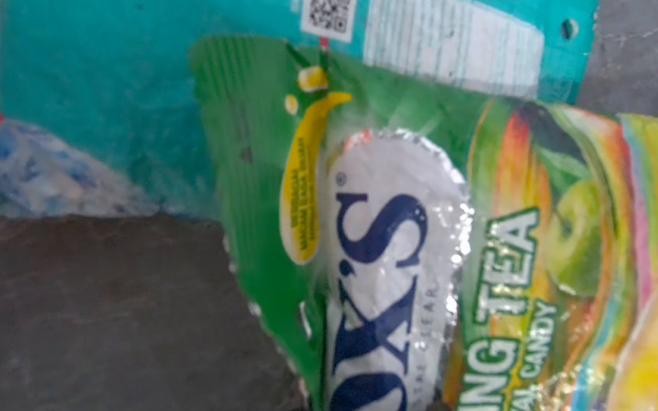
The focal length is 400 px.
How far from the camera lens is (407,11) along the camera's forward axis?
95 millimetres

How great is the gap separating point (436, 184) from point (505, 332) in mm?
34

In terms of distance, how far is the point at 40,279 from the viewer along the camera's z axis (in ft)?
0.341

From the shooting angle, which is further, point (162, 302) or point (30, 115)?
point (162, 302)

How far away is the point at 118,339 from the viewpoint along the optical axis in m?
0.106

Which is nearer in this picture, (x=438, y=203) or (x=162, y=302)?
(x=438, y=203)

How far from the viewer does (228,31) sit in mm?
86

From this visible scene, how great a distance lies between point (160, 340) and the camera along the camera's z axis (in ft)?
0.355

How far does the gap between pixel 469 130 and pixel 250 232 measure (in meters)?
0.050

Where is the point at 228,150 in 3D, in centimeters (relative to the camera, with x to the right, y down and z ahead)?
(-1.9, -1.0, 7.7)

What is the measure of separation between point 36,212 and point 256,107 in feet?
0.173

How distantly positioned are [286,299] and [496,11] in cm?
8.7

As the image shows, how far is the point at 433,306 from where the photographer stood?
0.082 metres

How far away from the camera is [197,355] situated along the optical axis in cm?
11.0

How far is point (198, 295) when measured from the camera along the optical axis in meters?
0.110

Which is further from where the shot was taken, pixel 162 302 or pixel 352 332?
pixel 162 302

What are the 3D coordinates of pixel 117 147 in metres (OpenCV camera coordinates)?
(-0.043, -0.011, 0.087)

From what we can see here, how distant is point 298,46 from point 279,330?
0.054 meters

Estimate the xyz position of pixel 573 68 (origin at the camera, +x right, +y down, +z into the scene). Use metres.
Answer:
(0.082, -0.043, 0.128)

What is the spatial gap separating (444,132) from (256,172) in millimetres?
39

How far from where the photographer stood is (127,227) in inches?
4.26
